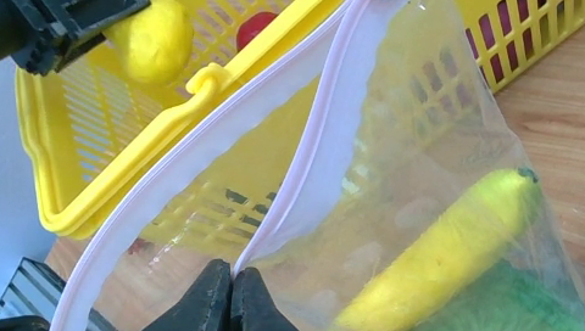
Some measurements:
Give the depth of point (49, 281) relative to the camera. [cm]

~71.6 cm

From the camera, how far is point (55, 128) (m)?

~0.404 m

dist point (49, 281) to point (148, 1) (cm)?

~47.8 cm

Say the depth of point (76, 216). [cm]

~31.9 cm

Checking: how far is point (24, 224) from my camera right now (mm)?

~768 mm

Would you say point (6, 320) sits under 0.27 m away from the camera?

Nope

